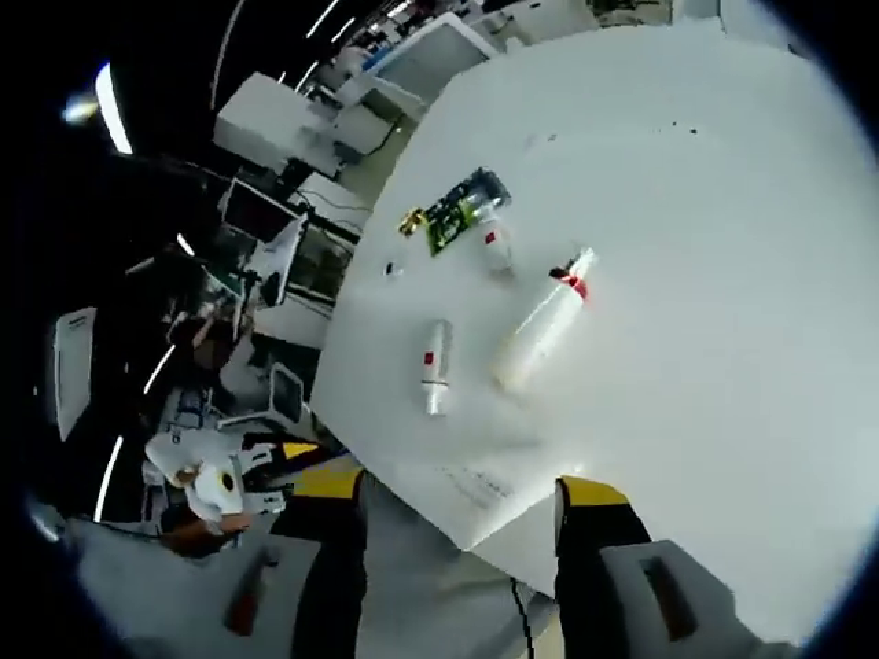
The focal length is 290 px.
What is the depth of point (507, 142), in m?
0.416
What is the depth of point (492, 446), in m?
0.303
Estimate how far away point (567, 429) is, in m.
0.256
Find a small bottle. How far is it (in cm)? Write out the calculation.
Location: (539, 335)
Edge pixels: (532, 309), (567, 332)
Apparent size = √((567 - 532)² + (332 - 309)²) = 42 px
Real size ≈ 4.0 cm
Distance = focal length × real size / apparent size = 290 × 4.0 / 42 = 27.6 cm
